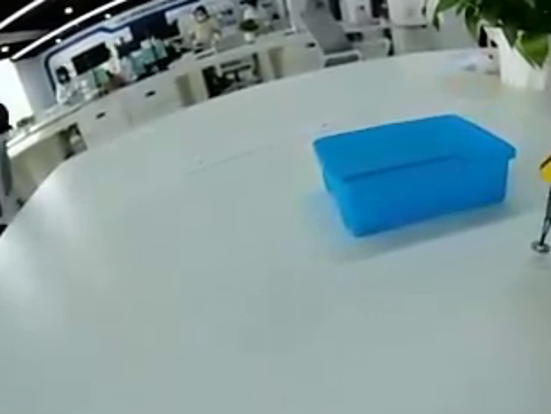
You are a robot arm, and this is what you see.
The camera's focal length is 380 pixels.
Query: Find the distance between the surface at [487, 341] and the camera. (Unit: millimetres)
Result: 192 mm.
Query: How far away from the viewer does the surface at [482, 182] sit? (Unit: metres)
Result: 0.297 m.
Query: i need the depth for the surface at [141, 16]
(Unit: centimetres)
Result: 462.6 cm.
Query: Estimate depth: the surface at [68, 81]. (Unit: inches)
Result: 174.8 in.
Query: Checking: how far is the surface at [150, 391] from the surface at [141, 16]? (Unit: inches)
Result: 218.7 in.
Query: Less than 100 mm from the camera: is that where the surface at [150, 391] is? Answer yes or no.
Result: No.
